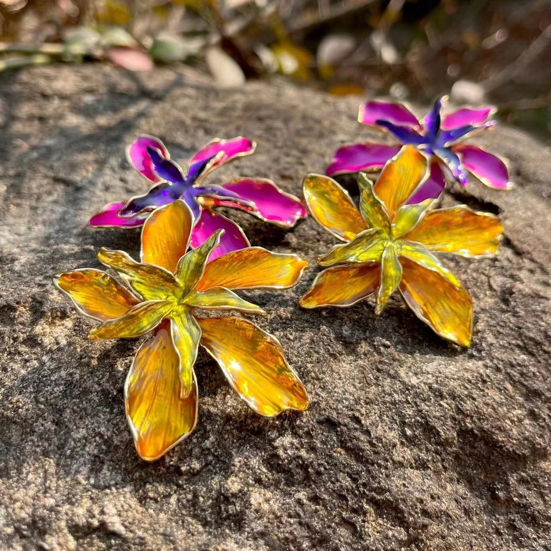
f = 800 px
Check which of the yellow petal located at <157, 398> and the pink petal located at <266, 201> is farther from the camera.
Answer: The pink petal lies farther out.
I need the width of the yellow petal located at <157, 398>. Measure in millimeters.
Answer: About 14 mm across.
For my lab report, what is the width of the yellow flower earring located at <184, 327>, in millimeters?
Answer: About 46 mm across.
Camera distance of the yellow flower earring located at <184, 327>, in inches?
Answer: Depth: 6.3 in.
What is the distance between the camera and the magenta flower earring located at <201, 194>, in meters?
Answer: Depth: 0.186 m.
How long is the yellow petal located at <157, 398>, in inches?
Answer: I'd say 1.0 in.
